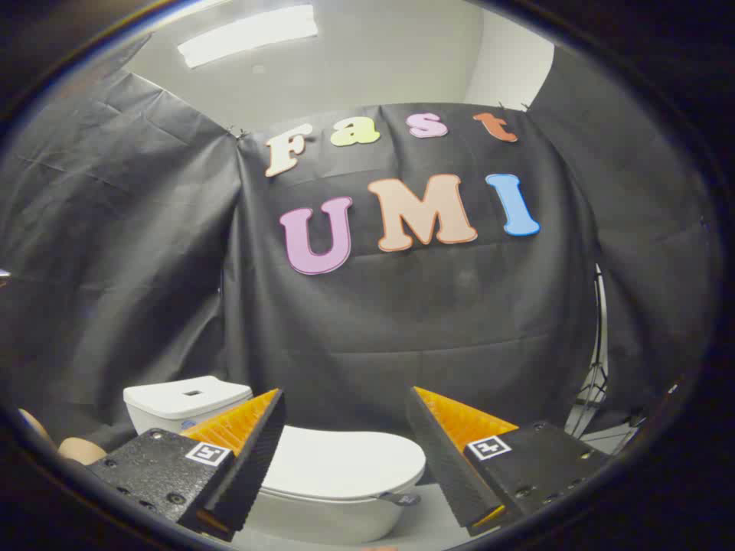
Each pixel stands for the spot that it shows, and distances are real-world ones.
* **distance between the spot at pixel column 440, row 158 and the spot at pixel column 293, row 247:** 68.2 cm
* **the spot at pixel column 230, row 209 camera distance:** 82.5 cm
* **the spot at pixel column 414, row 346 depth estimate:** 68.5 cm
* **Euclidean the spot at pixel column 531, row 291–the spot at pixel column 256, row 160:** 125.1 cm
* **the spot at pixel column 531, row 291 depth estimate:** 68.6 cm
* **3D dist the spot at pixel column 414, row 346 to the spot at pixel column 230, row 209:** 86.8 cm
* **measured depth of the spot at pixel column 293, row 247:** 79.6 cm
